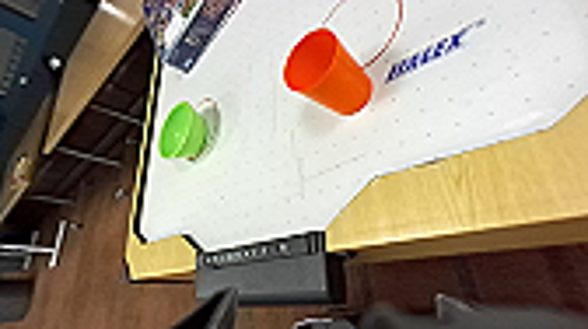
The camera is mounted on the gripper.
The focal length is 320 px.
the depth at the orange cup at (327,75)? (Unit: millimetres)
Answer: 301 mm.
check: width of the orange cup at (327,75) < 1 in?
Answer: No.
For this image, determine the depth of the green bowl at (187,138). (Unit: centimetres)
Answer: 53.3 cm.
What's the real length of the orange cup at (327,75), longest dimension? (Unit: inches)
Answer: 3.8 in.
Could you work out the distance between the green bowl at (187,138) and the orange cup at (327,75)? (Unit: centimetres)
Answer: 31.6 cm.
